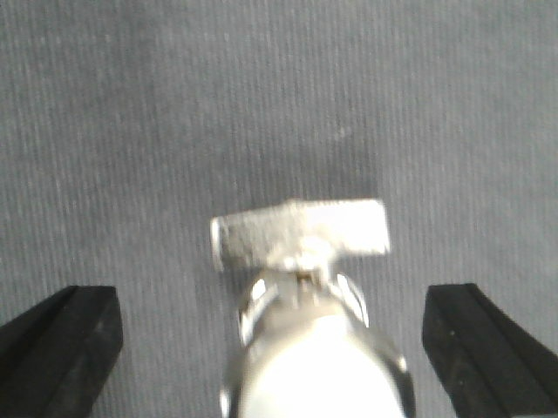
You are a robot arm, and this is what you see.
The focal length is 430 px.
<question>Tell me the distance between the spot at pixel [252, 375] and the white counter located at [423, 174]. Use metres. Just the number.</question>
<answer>Not found</answer>
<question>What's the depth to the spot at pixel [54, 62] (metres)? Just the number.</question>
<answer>0.138</answer>
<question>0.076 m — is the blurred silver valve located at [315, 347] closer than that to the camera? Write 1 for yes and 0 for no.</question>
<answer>0</answer>
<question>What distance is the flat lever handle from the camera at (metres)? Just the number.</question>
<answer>0.123</answer>
